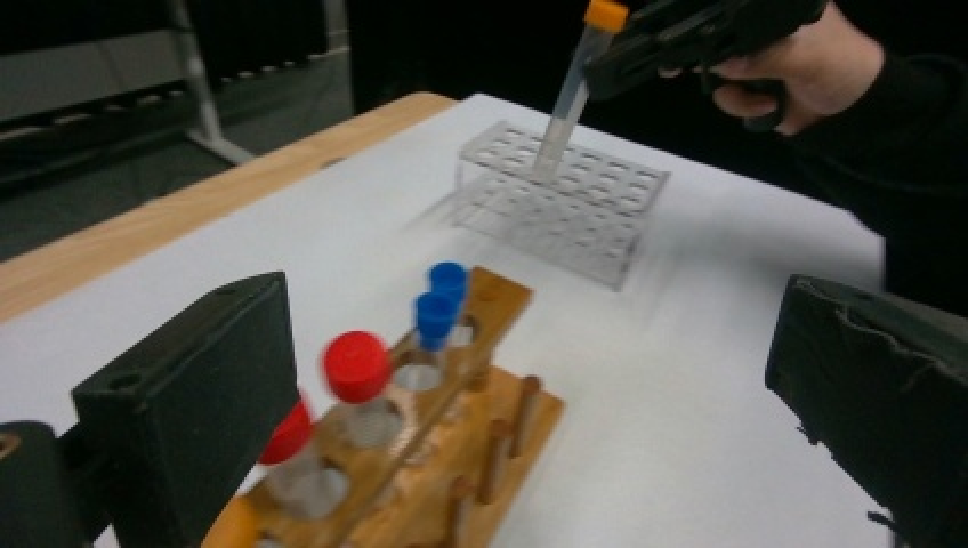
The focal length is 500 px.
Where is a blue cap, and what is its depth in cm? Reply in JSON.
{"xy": [434, 304], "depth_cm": 19.0}
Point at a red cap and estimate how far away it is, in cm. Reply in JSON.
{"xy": [355, 355], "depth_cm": 15.2}
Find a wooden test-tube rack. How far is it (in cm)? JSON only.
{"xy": [434, 501], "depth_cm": 23.6}
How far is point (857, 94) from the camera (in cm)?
30.2
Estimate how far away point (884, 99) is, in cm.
30.4
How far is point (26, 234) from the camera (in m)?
1.32
